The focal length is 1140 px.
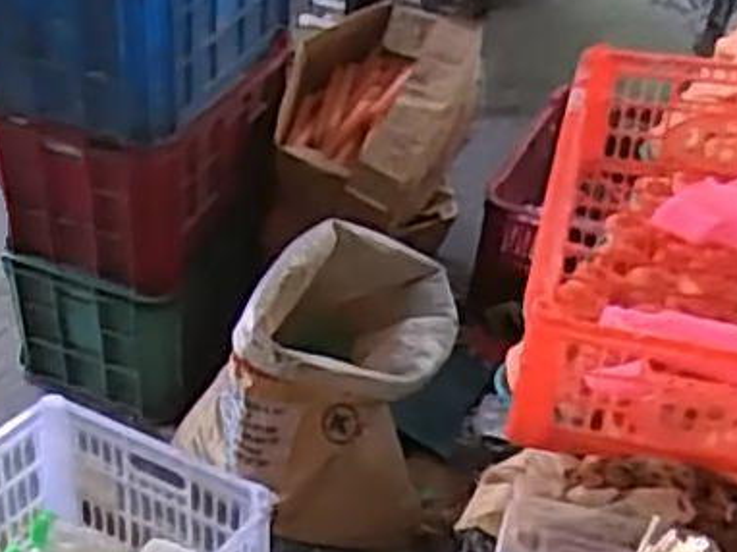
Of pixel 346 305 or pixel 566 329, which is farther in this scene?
pixel 346 305

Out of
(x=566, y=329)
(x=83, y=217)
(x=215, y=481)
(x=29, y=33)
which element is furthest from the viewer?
(x=83, y=217)

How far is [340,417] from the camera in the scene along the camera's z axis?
1546 mm

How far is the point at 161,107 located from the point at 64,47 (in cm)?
15.7

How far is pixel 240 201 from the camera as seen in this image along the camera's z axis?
1760mm

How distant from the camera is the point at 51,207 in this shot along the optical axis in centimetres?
169.6

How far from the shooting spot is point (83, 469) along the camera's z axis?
114.5 cm

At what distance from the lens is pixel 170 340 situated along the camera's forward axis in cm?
175.9

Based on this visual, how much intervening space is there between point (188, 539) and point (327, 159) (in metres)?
0.842

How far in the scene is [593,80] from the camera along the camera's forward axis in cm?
117.0

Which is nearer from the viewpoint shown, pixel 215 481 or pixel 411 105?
pixel 215 481

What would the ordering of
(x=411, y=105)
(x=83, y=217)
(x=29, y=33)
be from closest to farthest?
(x=29, y=33) < (x=83, y=217) < (x=411, y=105)

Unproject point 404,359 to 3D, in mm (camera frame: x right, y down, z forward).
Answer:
(46, 114, 1546)

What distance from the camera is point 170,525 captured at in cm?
113.6

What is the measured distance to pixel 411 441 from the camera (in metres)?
1.862

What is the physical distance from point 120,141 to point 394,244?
1.385ft

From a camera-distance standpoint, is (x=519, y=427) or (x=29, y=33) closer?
(x=519, y=427)

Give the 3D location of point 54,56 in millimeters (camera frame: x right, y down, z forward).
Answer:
(-427, -299, 1526)

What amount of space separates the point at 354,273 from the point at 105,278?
0.389 metres

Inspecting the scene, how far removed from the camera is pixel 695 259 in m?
1.157

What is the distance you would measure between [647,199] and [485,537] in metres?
0.459

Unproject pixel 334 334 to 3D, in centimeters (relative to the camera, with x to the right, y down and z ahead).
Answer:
(-5.2, 8.9, 170.8)

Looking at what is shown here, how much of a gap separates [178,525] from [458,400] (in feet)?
2.800
